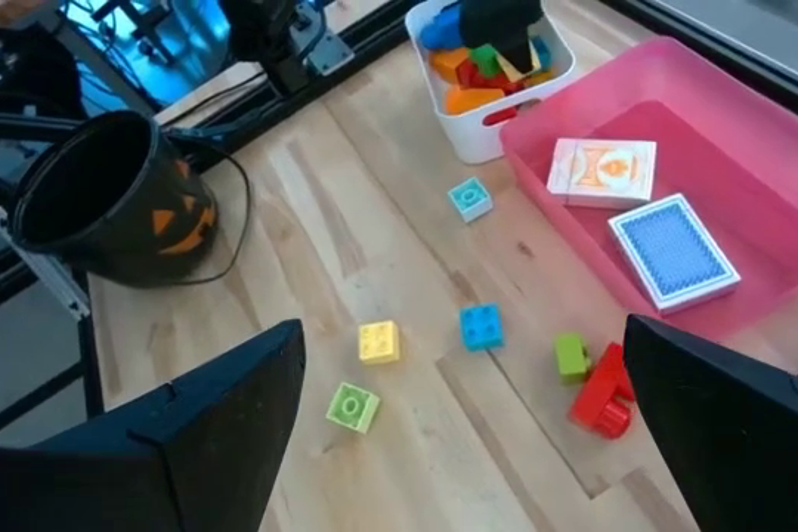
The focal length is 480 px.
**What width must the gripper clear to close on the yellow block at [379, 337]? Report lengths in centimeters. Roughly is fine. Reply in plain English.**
To fit around the yellow block at [379, 337], the fingers should spread 3 cm.

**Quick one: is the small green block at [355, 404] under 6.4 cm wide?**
yes

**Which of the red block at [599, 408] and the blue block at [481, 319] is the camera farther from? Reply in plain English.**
Of the two, the red block at [599, 408] and the blue block at [481, 319], the farther is the blue block.

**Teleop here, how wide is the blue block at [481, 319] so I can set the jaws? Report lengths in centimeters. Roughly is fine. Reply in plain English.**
The physical width of the blue block at [481, 319] comes out to 3 cm.

